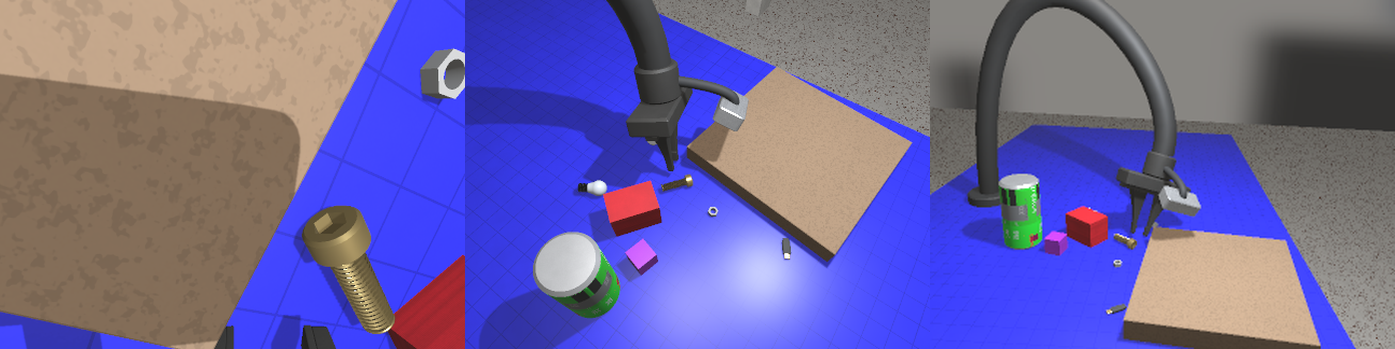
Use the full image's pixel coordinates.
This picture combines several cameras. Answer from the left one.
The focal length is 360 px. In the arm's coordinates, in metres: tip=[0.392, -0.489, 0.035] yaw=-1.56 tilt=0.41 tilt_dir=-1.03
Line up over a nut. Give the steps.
Nut: at (452, 73)
Going straight down, the gripper lands at: (254, 317)
Offset right in the picture ≈ 0.067 m
Offset up in the picture ≈ 0.075 m
Picture right, in the arm's axes = (cos(yaw), sin(yaw)) = (cos(-1.56), sin(-1.56)) = (0.011, -1.000)
Picture up, in the arm's axes = (-sin(yaw), cos(yaw)) = (1.000, 0.011)
Move = offset right · picture right + offset up · picture up = 0.067 · (0.011, -1.000) + 0.075 · (1.000, 0.011) = (0.076, -0.066) m
Target = tip + move = (0.392, -0.489) + (0.076, -0.066) = (0.468, -0.555) m
Length of the move = √(0.076² + (-0.066)²) = 0.101 m
Lined up before moving (within 0.02 m)? 0.101 ≥ 0.02, so no
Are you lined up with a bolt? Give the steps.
Bolt: at (353, 274)
Going straight down, the gripper lands at: (254, 317)
Offset right in the picture ≈ 0.026 m
Offset up in the picture ≈ 0.018 m
Picture right, in the arm's axes = (cos(yaw), sin(yaw)) = (cos(-1.56), sin(-1.56)) = (0.011, -1.000)
Picture up, in the arm's axes = (-sin(yaw), cos(yaw)) = (1.000, 0.011)
Move = offset right · picture right + offset up · picture up = 0.026 · (0.011, -1.000) + 0.018 · (1.000, 0.011) = (0.018, -0.026) m
Target = tip + move = (0.392, -0.489) + (0.018, -0.026) = (0.410, -0.515) m
Length of the move = √(0.018² + (-0.026)²) = 0.032 m
Lined up (within 0.02 m)? 0.032 ≥ 0.02, so no
